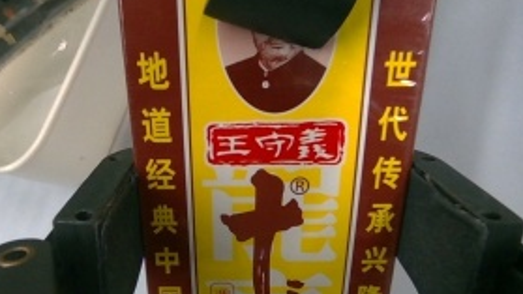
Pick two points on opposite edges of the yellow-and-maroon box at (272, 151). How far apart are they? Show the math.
True size ≈ 5.4 cm
Opposite edges: (135, 151), (411, 151)
Size in the image = 411 - 135 = 276 px
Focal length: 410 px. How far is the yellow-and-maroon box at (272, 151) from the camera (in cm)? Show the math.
Distance = focal length * true size / size in the image = 410 * 5.4 / 276 = 8.0 cm
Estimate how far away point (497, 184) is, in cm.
14.0
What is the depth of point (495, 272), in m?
0.062
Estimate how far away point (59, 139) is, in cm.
17.2
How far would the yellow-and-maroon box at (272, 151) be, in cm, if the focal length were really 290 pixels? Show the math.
Distance = focal length * true size / size in the image = 290 * 5.4 / 276 = 5.7 cm
